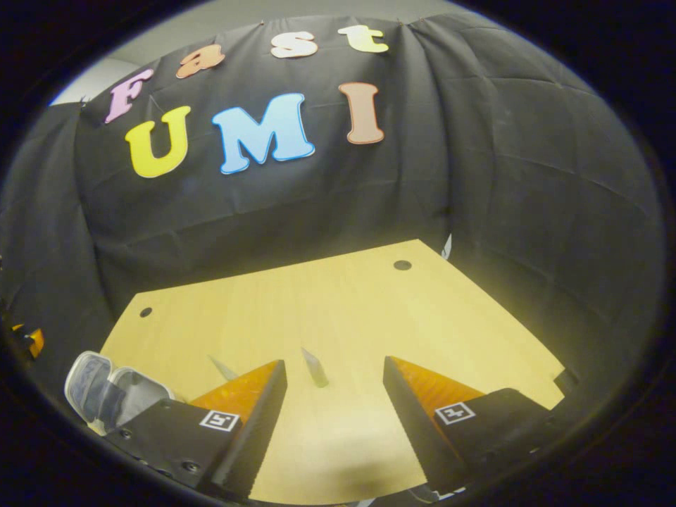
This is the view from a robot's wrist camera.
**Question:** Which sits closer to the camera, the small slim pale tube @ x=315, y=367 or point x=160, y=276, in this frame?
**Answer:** the small slim pale tube @ x=315, y=367

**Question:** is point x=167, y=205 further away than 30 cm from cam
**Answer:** yes

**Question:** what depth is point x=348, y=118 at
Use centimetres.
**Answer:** 72.2 cm

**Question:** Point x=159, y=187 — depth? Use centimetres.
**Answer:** 65.0 cm

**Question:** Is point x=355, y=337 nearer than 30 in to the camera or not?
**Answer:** yes

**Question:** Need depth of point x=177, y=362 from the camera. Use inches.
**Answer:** 14.4 in

